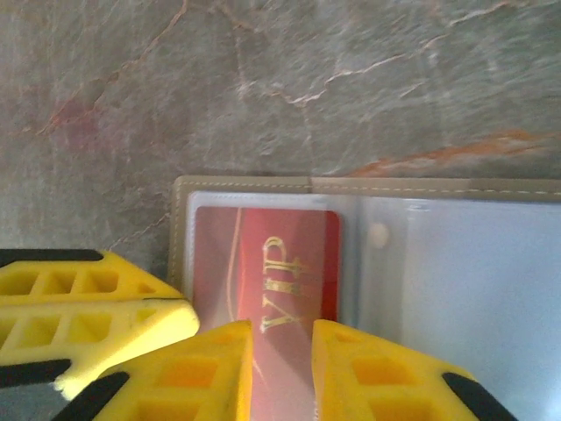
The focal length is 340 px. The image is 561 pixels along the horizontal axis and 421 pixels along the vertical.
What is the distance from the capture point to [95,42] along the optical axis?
180 millimetres

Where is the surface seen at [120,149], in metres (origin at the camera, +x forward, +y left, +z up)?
(0.166, 0.079, 0.028)

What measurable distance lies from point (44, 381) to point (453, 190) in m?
0.108

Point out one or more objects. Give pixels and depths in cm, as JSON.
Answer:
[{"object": "red VIP credit card", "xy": [280, 254], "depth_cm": 10.7}]

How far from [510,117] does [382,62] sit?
0.116ft

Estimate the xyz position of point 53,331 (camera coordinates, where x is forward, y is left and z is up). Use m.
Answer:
(0.095, 0.065, -0.035)

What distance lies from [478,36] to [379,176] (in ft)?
0.132

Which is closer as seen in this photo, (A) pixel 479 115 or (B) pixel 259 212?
(A) pixel 479 115

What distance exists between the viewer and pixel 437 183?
86mm

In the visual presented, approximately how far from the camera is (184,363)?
0.232 feet

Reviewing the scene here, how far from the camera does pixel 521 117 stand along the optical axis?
0.249 ft

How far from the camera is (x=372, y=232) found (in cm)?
9.5

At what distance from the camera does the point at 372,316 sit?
9.4 centimetres

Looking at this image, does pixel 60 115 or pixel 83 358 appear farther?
pixel 60 115

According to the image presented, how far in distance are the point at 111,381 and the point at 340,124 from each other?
8.3cm

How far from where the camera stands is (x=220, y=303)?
11.8 centimetres

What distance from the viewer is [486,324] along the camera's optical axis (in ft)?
0.256

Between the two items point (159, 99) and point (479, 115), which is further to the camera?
point (159, 99)
